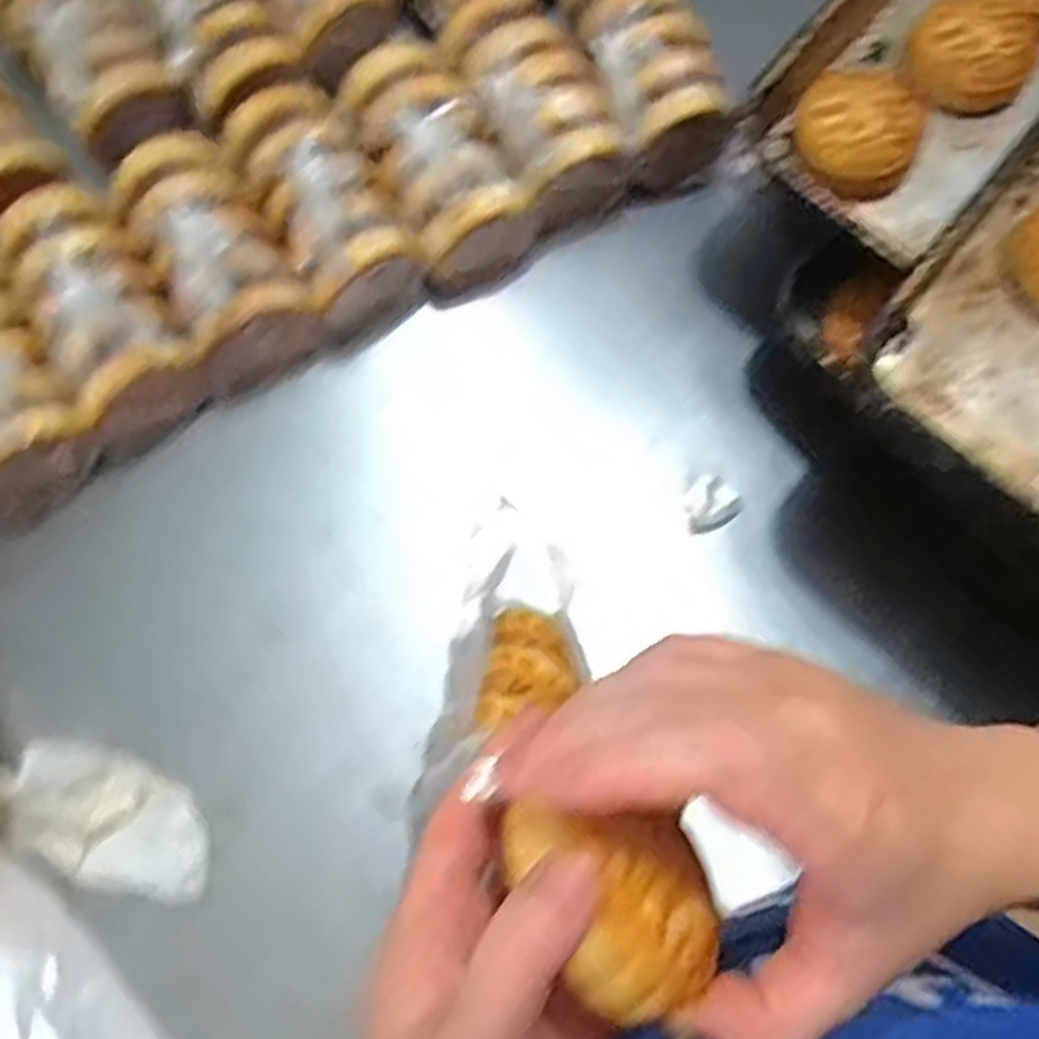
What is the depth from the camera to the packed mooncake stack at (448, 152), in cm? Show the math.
Edge pixels: (383, 42), (498, 286)
True span parallel to the image plane: about 18.0 cm
Span in pixels = sqrt((498 - 383)^2 + (286 - 42)^2) = 270 px
Focal length: about 980 px
Distance = focal length * true span / span in pixels = 980 * 18.0 / 270 = 65.3 cm
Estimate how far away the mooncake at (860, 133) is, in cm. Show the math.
Edge pixels: (792, 127), (925, 126)
True span parallel to the image plane: about 8.0 cm
Span in pixels = sqrt((925 - 792)^2 + (127 - 126)^2) = 133 px
Distance = focal length * true span / span in pixels = 980 * 8.0 / 133 = 58.9 cm
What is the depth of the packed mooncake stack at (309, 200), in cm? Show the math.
Edge pixels: (260, 88), (388, 331)
True span parallel to the image plane: about 17.7 cm
Span in pixels = sqrt((388 - 260)^2 + (331 - 88)^2) = 275 px
Distance = focal length * true span / span in pixels = 980 * 17.7 / 275 = 63.1 cm
